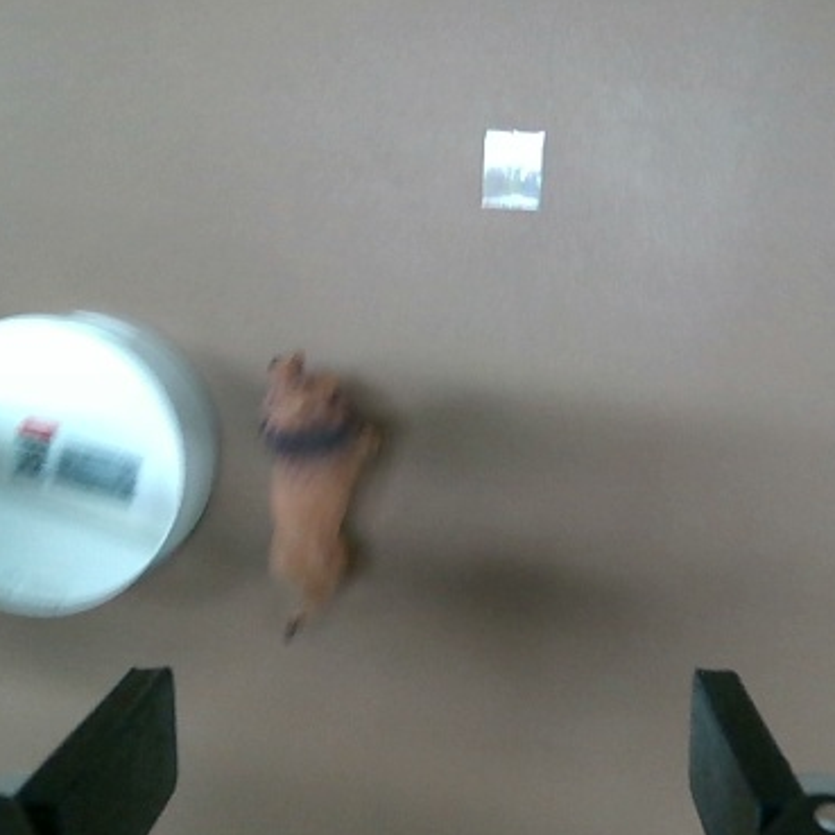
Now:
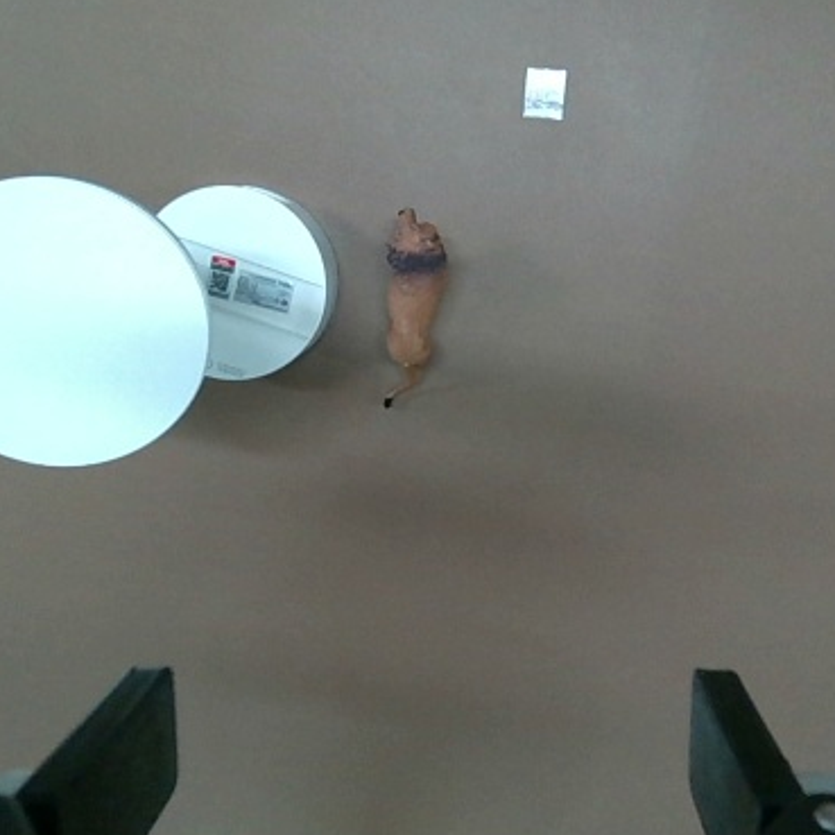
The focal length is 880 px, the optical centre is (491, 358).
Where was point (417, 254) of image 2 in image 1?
[299, 428]
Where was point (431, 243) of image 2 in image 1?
[325, 407]
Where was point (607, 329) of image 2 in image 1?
[617, 515]
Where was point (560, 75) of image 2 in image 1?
[535, 141]
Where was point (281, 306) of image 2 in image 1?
[124, 490]
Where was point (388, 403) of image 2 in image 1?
[293, 629]
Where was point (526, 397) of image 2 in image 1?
[497, 616]
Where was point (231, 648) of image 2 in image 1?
out of view
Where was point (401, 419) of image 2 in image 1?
[313, 651]
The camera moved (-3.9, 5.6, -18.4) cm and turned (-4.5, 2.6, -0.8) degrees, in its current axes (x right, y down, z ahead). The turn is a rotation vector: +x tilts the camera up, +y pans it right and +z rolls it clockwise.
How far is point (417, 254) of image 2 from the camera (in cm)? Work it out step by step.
Match in image 1: (299, 428)
Lens distortion: small
Without the rotation = (299, 428) rotated by (4.5, -2.6, 0.8) degrees = (257, 356)
Parallax in x = 257 - 417 = -160 px
Pixels from centre = 257 - 491 = -234 px
Depth = (focal length · move right - pixels from centre · move ahead) / parallax = (880 · (-3.9) - (-234) · (-18.4)) / (-160) = (-3432 - 4305.6) / (-160) = -7737.6 / (-160) = 48.4 cm
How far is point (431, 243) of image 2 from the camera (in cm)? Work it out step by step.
Match in image 1: (325, 407)
Lens distortion: small
Without the rotation = (325, 407) rotated by (4.5, -2.6, 0.8) degrees = (283, 335)
Parallax in x = 283 - 431 = -148 px
Pixels from centre = 283 - 491 = -208 px
Depth = (focal length · move right - pixels from centre · move ahead) / parallax = (880 · (-3.9) - (-208) · (-18.4)) / (-148) = (-3432 - 3827.2) / (-148) = -7259.2 / (-148) = 49.0 cm
